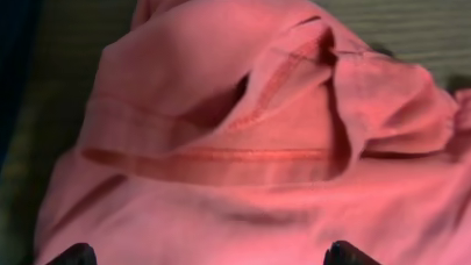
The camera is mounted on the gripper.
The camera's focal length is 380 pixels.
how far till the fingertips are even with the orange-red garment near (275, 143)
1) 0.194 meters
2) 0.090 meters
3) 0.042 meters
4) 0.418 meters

2

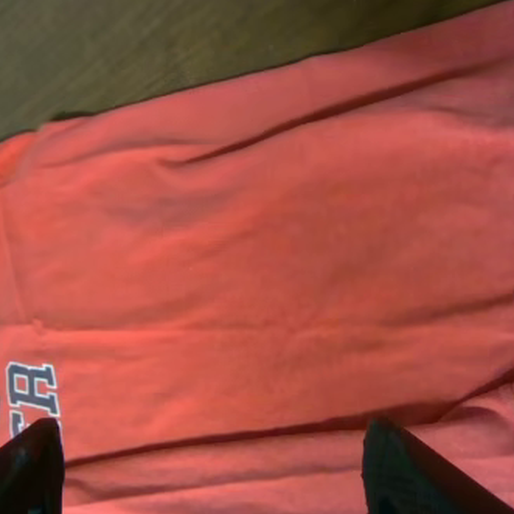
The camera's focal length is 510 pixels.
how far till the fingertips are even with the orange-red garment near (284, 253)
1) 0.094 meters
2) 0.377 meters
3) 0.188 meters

3

